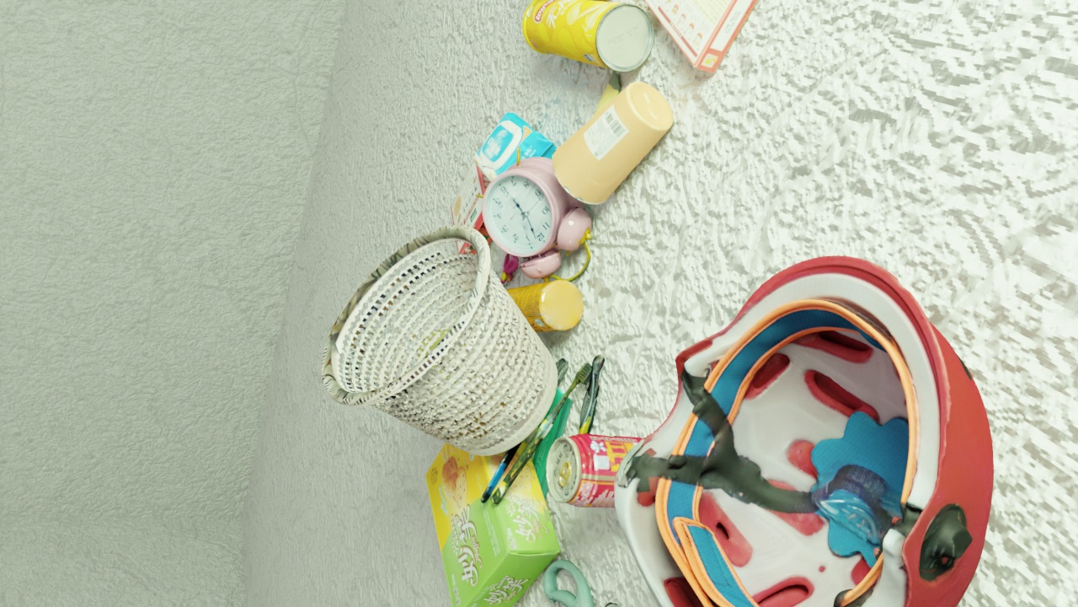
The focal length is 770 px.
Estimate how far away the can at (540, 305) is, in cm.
93.2
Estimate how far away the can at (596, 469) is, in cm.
71.8
